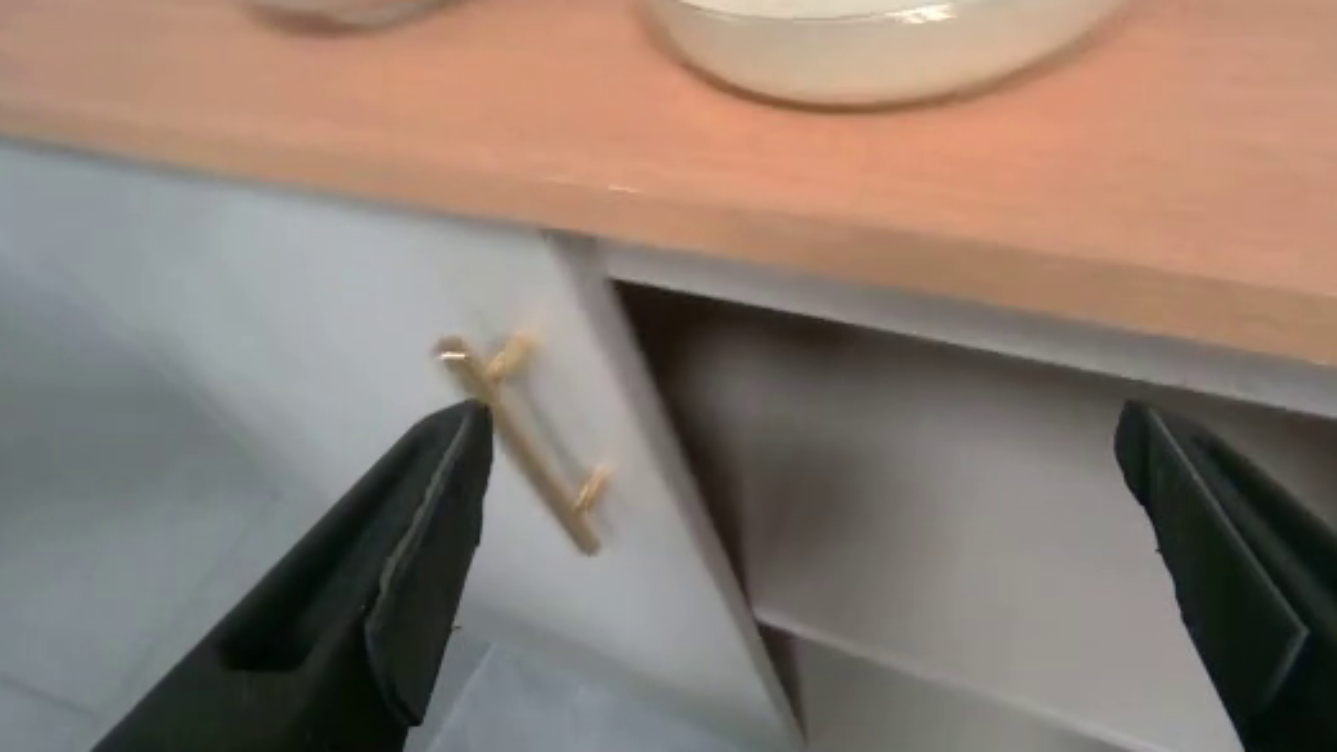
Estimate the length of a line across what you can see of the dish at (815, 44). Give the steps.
True size ≈ 9.7 cm
Endpoints: (671, 44), (1071, 44)
Size in pixels = 1071 - 671 = 400 px
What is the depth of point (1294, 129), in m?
0.169
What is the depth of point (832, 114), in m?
0.199
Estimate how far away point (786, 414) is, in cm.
62.7
